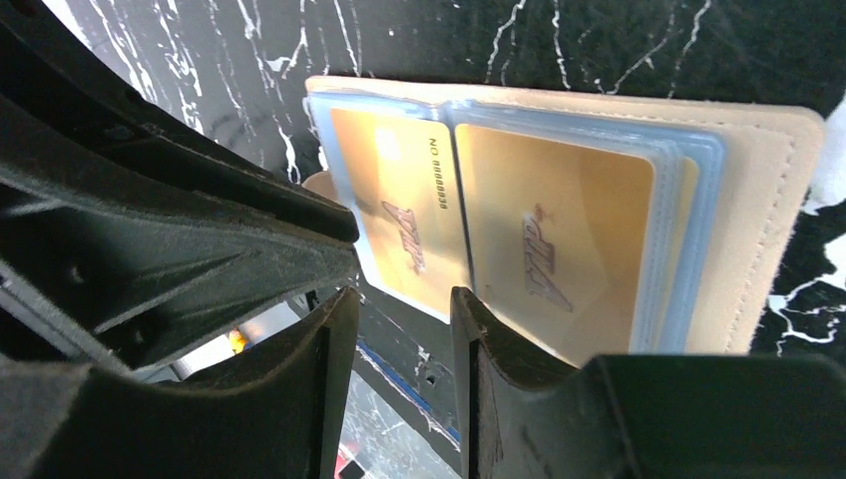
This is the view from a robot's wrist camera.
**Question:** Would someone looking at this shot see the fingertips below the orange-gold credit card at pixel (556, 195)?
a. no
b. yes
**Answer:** b.

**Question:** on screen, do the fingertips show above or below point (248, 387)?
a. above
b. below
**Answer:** a.

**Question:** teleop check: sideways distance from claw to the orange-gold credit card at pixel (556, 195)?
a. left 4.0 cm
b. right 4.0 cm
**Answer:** b.

